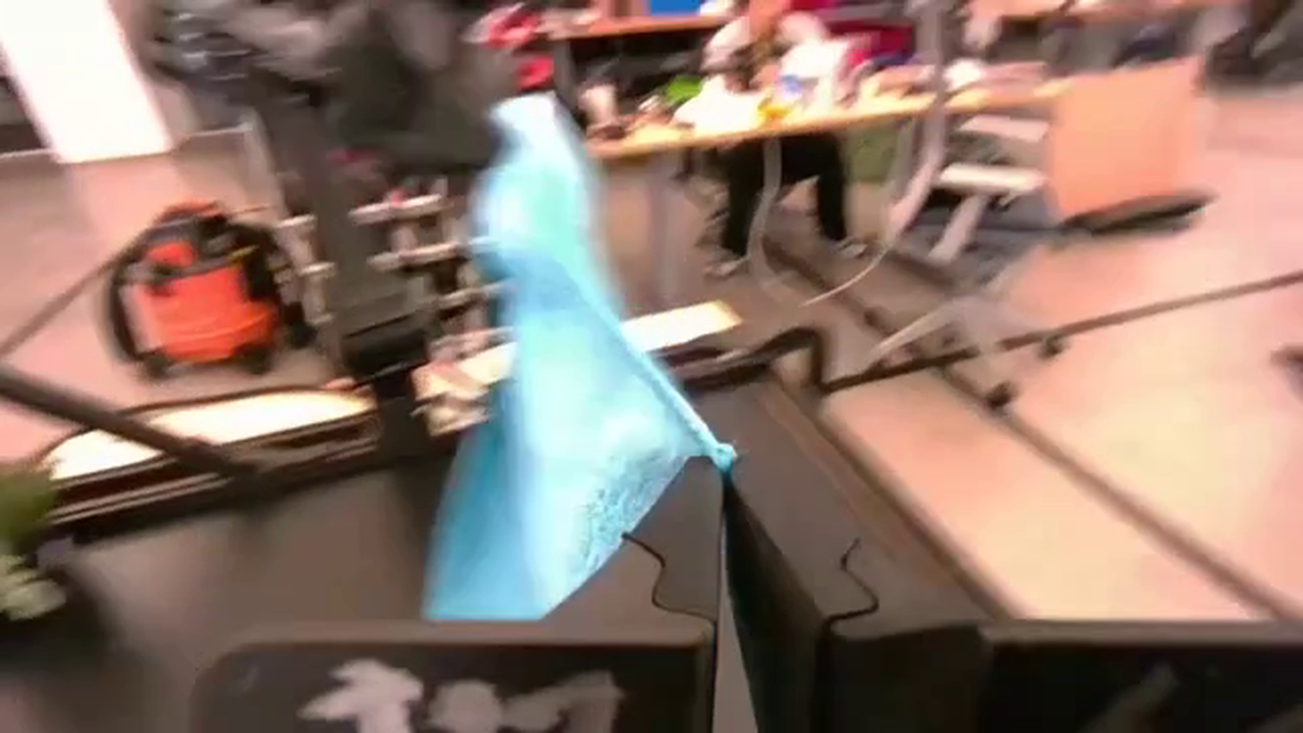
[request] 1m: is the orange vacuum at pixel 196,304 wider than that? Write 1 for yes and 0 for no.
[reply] 0
